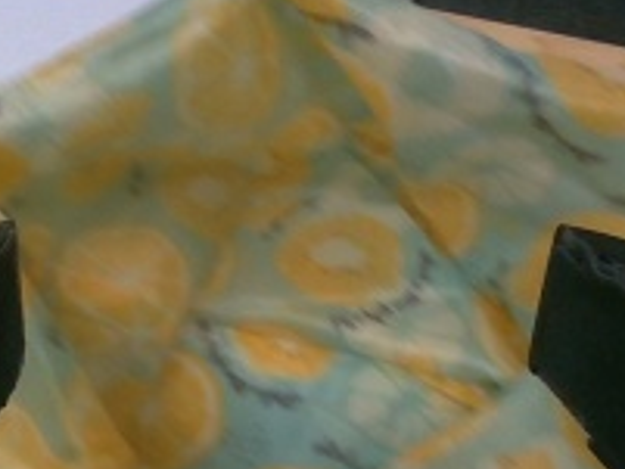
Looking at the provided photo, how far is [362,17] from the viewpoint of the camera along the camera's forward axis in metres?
0.20

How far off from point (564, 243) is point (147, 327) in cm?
15.2

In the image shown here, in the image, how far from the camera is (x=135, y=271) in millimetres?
224

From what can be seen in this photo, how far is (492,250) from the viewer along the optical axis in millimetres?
262

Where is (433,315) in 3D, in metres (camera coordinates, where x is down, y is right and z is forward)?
(0.029, 0.042, 0.251)

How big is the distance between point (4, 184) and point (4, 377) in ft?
0.33

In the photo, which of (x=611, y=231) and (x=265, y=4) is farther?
(x=611, y=231)

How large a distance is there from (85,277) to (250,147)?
2.79 inches

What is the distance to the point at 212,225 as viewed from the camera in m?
0.26

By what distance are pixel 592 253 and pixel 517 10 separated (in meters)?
1.64

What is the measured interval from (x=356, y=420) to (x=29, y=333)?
125mm

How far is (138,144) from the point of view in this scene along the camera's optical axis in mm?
188

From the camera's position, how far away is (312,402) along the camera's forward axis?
23.8 cm

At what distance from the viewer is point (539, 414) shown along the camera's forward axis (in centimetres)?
21.9

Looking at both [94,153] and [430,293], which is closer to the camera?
[94,153]

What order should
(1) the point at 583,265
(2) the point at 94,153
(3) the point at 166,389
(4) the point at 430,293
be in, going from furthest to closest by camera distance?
(4) the point at 430,293 > (3) the point at 166,389 > (2) the point at 94,153 > (1) the point at 583,265

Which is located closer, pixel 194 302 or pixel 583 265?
pixel 583 265

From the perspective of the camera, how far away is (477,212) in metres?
0.26

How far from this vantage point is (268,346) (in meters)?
0.25

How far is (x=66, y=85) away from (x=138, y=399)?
10.5 centimetres

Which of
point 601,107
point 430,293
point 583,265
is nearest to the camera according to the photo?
point 583,265

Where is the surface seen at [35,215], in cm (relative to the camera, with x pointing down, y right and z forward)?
(-0.6, -8.7, 20.3)

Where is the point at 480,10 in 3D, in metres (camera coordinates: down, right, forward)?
(-0.504, 0.369, 1.586)
